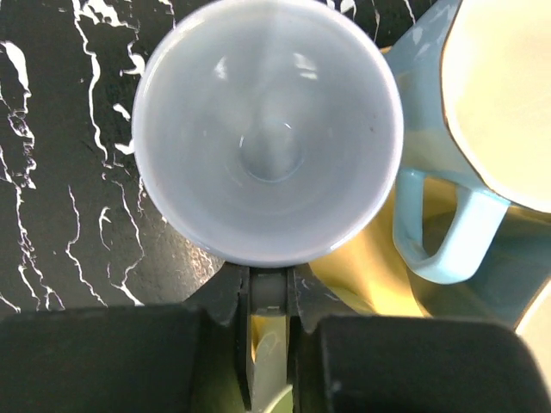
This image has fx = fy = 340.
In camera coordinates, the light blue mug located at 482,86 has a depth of 0.09 m.
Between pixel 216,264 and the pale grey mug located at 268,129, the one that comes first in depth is the pale grey mug located at 268,129.
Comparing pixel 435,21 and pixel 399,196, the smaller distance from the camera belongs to pixel 435,21.
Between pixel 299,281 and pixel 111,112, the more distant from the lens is pixel 111,112.
